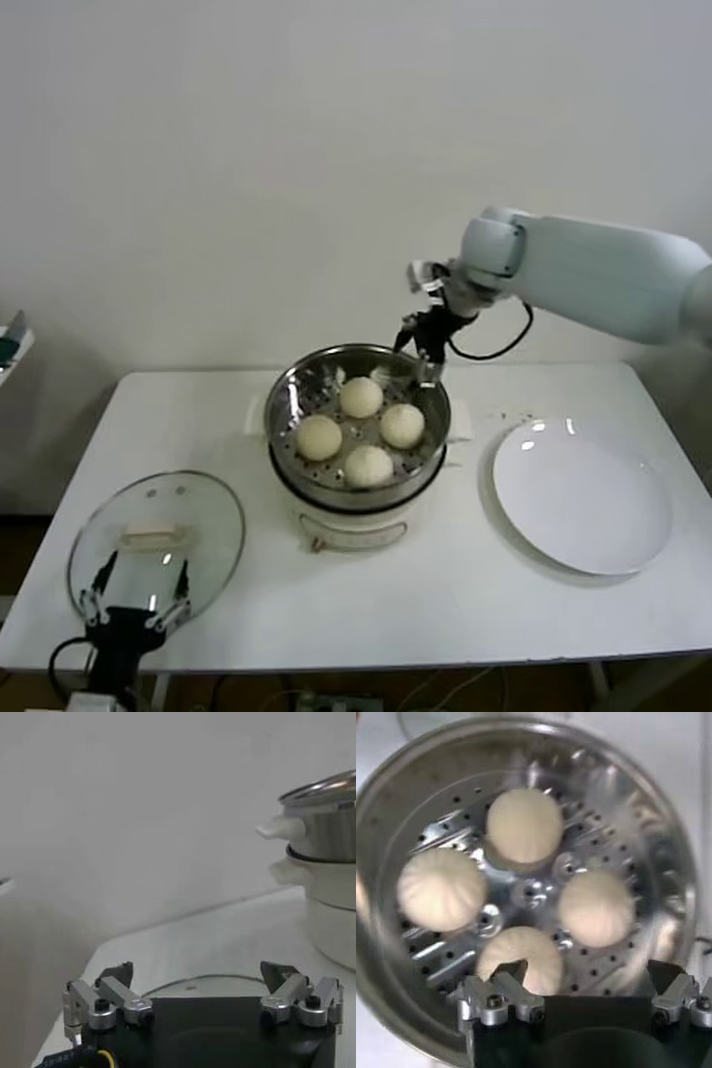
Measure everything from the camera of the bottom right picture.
20 centimeters wide hole, the baozi @ <524, 823> pass or not
Return a boolean.

True

What depth does the camera see the steamer @ <367, 838> at? Tell me briefly.

Along the camera's viewing axis, the steamer @ <367, 838> is 26 centimeters out.

